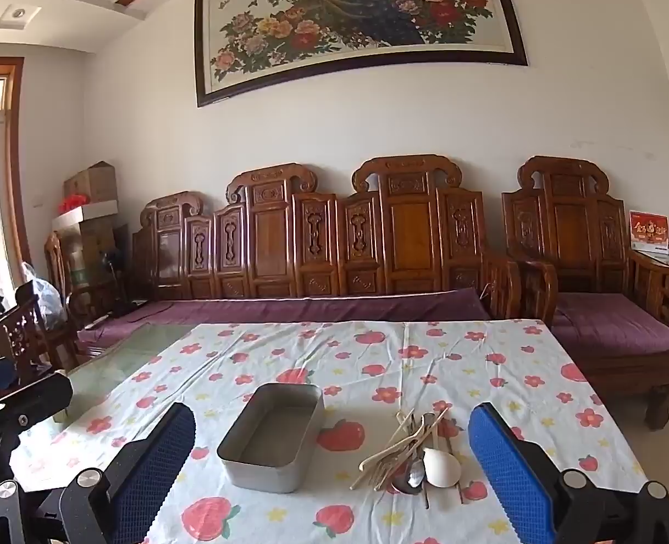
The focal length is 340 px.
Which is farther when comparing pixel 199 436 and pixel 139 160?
pixel 139 160

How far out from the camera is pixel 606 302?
1.109 metres

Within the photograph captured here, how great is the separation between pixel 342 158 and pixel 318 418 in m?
1.379

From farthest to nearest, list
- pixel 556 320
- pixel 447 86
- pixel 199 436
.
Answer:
pixel 447 86 > pixel 556 320 > pixel 199 436

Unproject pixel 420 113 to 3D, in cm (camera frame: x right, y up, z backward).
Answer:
(40.9, 77.9, -148.2)

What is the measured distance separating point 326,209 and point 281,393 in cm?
118.1

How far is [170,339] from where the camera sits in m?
0.981

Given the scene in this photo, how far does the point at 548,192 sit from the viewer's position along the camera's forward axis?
1344 mm

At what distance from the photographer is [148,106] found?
1824mm

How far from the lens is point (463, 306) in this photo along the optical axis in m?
1.270

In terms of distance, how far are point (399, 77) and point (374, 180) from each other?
0.557m

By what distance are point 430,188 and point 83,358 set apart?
204.7 centimetres

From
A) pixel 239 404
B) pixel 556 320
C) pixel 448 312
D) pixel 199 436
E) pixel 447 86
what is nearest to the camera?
pixel 199 436

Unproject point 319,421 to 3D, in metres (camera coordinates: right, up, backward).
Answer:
(-0.025, -0.239, -0.509)

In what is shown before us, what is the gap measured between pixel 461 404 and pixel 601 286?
4.236 feet

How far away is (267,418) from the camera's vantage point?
1.827ft

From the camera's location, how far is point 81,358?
149.7cm

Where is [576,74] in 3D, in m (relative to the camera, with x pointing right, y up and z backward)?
(1.233, 1.074, -1.191)

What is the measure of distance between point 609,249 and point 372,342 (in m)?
1.348

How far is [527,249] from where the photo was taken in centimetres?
138.3

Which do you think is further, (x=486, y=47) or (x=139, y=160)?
(x=139, y=160)

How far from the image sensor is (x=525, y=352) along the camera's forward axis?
2.227 feet

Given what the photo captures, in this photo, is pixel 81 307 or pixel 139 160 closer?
pixel 81 307
